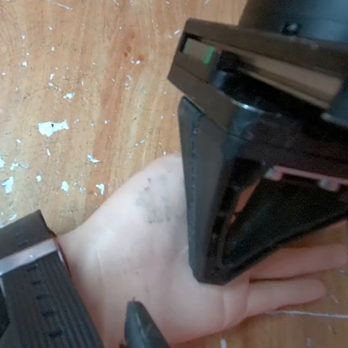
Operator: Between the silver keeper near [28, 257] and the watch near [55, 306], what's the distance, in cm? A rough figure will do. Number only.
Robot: 2
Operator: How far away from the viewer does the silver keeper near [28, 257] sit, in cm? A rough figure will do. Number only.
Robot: 9
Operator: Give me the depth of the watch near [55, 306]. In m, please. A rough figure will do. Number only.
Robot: 0.08
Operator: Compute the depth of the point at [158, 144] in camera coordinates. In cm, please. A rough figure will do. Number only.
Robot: 20
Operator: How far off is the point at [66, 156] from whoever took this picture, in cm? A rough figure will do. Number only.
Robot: 17
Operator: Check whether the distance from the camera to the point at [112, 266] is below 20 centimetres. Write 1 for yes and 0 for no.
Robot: 1
